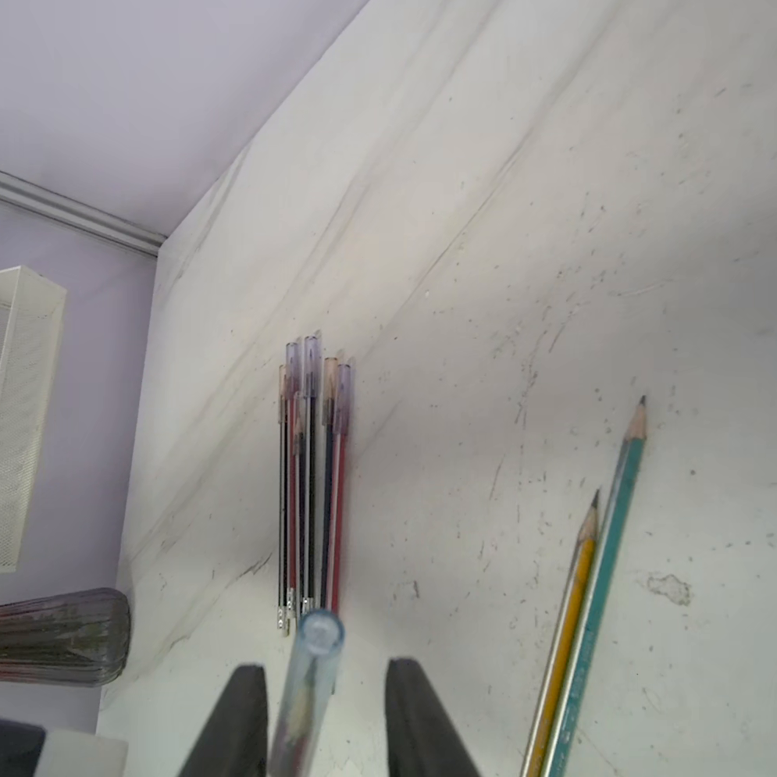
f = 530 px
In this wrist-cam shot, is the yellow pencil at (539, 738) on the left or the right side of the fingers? Right, that's it.
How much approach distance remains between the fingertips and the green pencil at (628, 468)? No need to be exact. Something like 11 centimeters.
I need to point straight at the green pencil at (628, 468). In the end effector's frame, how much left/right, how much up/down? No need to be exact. The gripper should go 12 centimeters to the right and 3 centimeters down.
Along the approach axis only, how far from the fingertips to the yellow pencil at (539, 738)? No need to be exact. Roughly 7 centimeters ahead of the tips.
